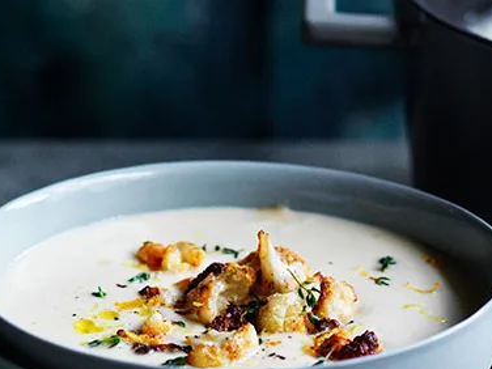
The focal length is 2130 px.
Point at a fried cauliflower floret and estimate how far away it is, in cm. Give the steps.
Position in the image: (217, 291)
Edges: (182, 312), (253, 270)
Apparent size = √((253 − 182)² + (312 − 270)²) = 82 px
Physical size ≈ 2.6 cm
Distance from the camera = focal length × physical size / apparent size = 2130 × 2.6 / 82 = 67.5 cm
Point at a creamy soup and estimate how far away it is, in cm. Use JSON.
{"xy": [234, 297], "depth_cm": 68.0}
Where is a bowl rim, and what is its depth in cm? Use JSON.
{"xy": [233, 164], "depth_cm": 75.8}
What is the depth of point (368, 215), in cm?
75.0
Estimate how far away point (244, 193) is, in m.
0.76
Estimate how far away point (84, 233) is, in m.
0.74
